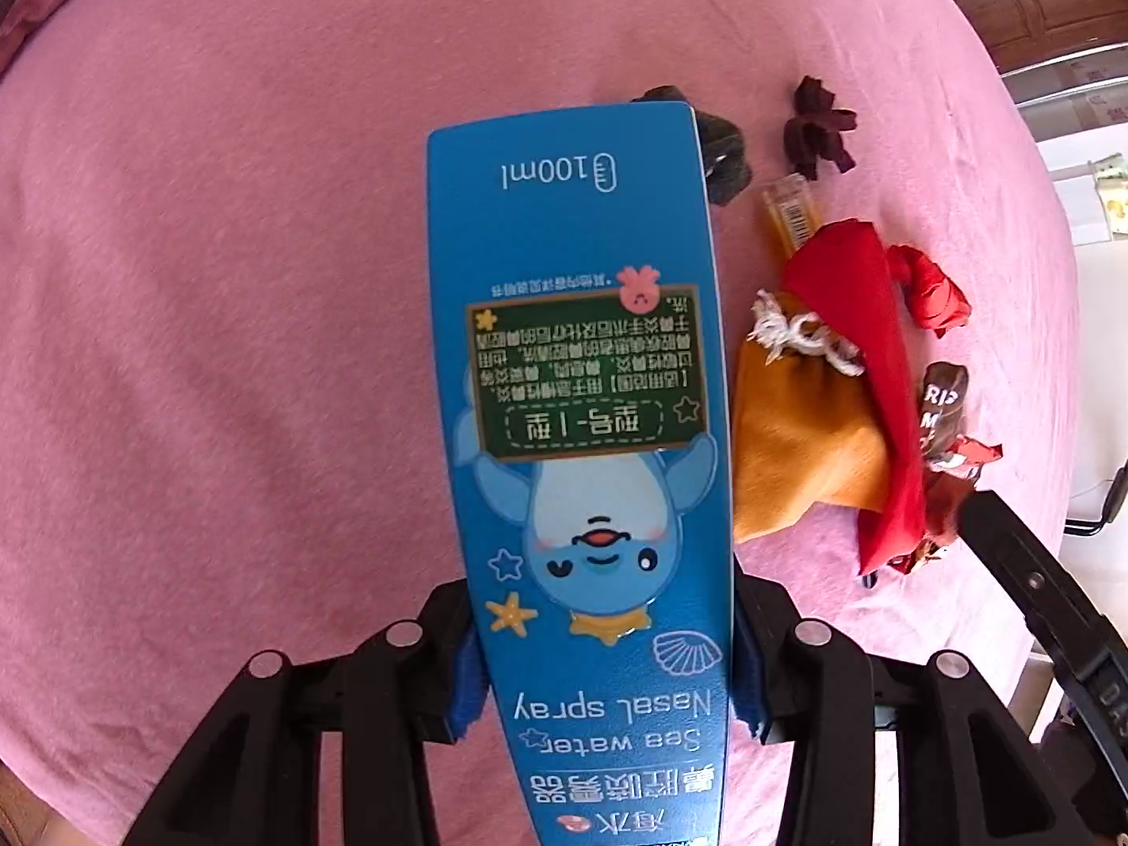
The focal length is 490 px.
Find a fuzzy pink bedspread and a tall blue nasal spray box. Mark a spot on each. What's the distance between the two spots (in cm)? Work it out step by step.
Fuzzy pink bedspread: at (208, 451), depth ≈ 15.2 cm
Tall blue nasal spray box: at (573, 272), depth ≈ 7.3 cm
Difference in the image plane ≈ 16.5 cm
Depth difference = 15.2 - 7.3 = 7.9 cm
Total distance = √(difference in the image plane² + depth difference²) = √(16.5² + 7.9²) = 18.3 cm
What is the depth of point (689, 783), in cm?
8.8
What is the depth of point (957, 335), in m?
0.416
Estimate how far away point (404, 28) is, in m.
0.185
